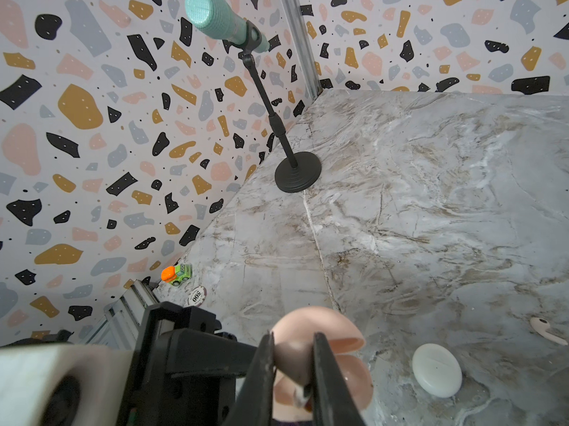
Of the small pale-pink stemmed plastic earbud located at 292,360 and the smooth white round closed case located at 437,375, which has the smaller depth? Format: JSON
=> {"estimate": "small pale-pink stemmed plastic earbud"}
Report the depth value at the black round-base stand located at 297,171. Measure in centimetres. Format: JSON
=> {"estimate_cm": 55.4}
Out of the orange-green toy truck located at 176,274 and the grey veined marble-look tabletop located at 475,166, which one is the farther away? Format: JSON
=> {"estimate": "orange-green toy truck"}
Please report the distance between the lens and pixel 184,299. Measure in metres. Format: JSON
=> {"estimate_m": 0.490}
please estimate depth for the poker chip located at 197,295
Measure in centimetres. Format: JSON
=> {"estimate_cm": 48.1}
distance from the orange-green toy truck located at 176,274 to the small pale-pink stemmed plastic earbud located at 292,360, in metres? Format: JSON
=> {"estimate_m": 0.487}
